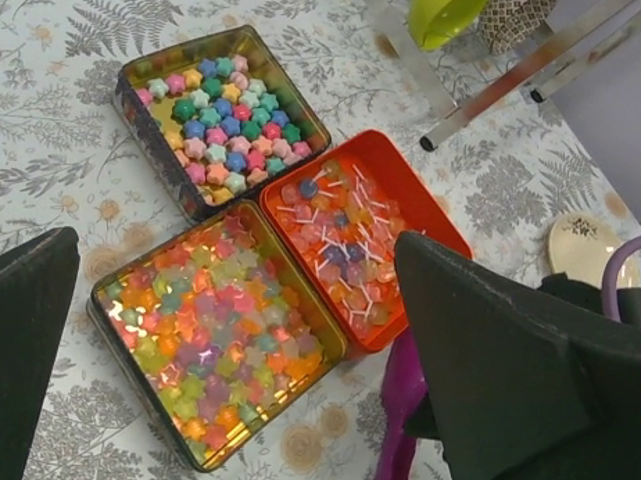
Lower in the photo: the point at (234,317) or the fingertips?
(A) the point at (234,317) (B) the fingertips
A
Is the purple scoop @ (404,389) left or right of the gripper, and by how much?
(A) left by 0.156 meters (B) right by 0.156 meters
B
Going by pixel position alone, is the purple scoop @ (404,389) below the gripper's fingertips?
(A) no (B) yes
B
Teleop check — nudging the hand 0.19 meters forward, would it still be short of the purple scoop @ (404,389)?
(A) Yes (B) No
B
